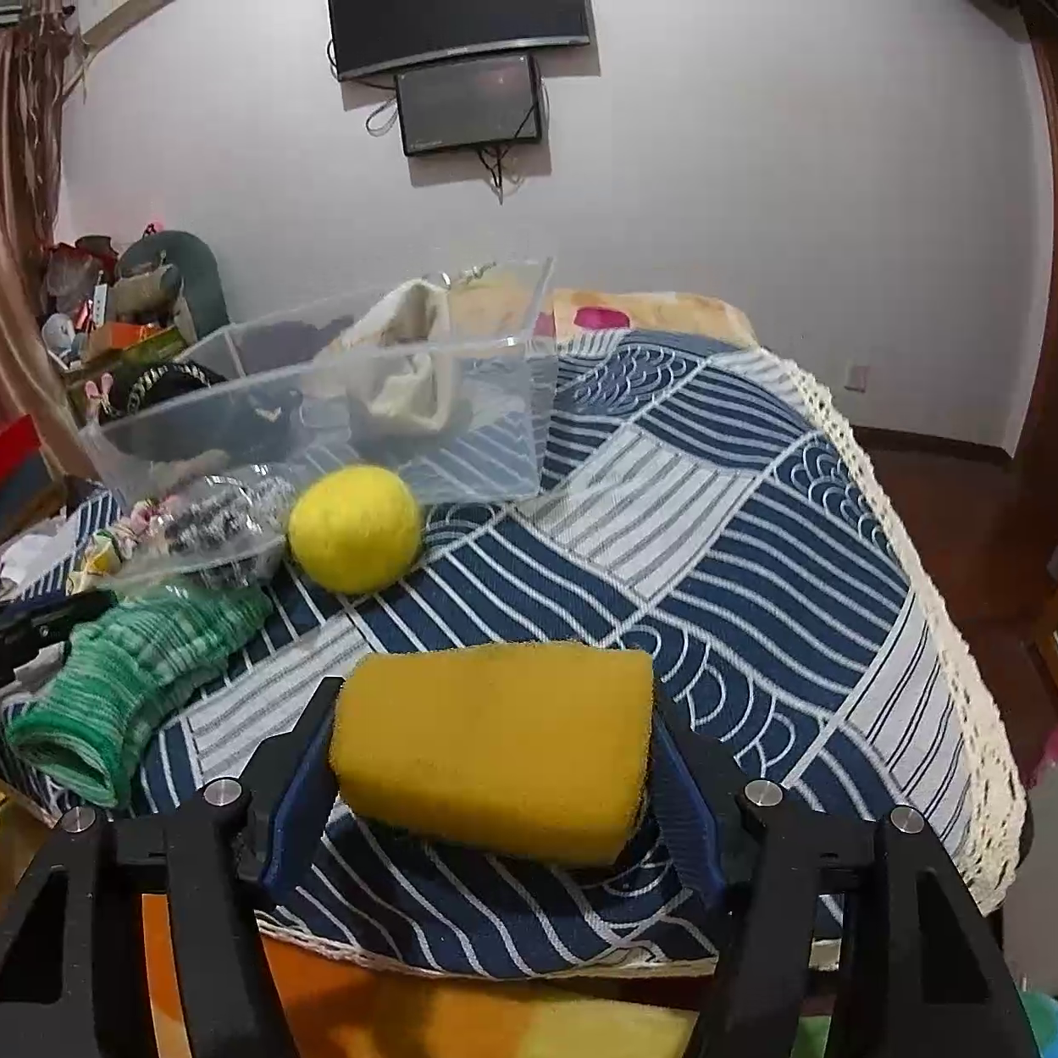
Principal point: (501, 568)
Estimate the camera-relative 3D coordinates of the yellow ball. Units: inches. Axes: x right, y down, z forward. (-1.7, -0.4, 6.6)
